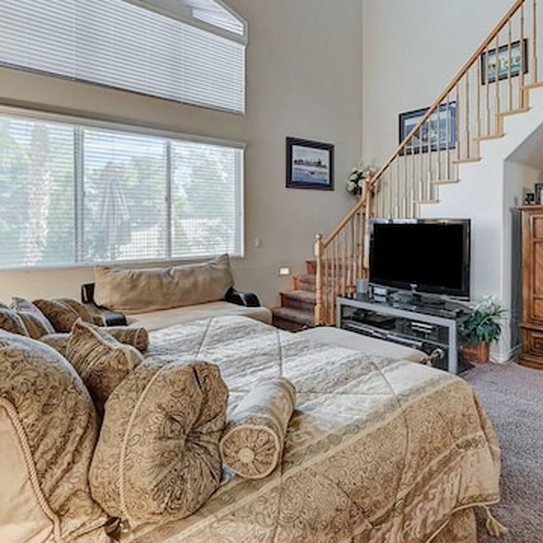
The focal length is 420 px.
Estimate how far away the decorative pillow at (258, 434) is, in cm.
111.3
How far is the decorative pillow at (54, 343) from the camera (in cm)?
136.2
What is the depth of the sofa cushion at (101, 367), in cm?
115.0
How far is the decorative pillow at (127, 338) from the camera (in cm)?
185.0
